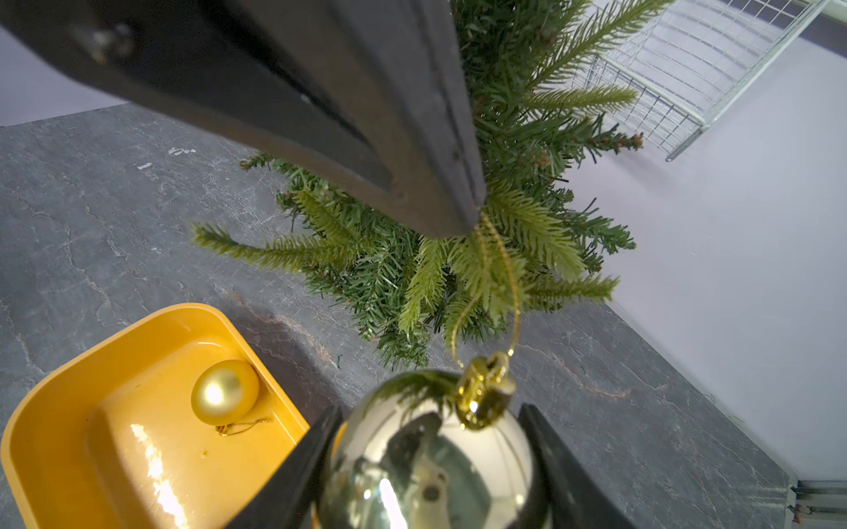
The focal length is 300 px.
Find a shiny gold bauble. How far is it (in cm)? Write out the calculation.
Location: (225, 393)
Endpoints: (210, 367), (240, 418)
Size in the image = sqrt((240 - 210)^2 + (418 - 367)^2) = 59 px
Real size ≈ 5.6 cm
Depth = focal length * real size / size in the image = 300 * 5.6 / 59 = 28.5 cm
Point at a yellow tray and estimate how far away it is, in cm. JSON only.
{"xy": [113, 458], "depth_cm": 28.3}
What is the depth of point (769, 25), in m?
0.278
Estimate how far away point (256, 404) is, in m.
0.325
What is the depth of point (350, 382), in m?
0.365
